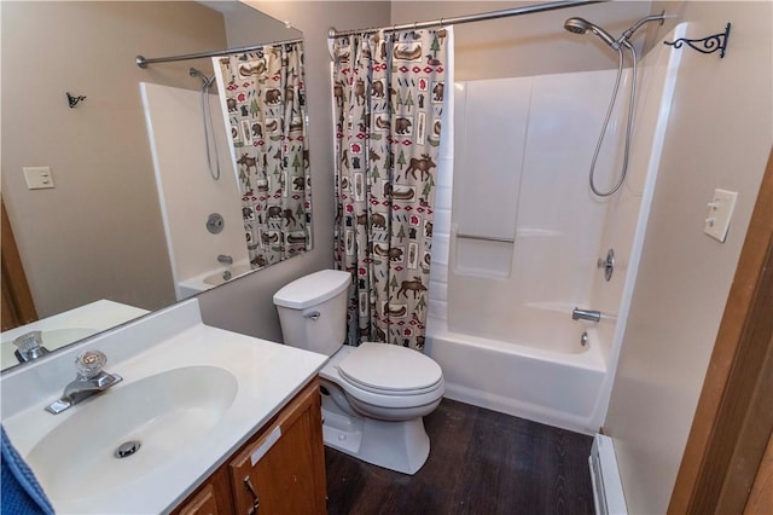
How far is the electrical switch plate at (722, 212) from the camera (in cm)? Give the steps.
Endpoints: (725, 189), (712, 238)
True size ≈ 12.0 cm
Apparent size = sqrt((725 - 712)^2 + (238 - 189)^2) = 51 px
Focal length ≈ 360 px
Distance = focal length * true size / apparent size = 360 * 12.0 / 51 = 84.7 cm
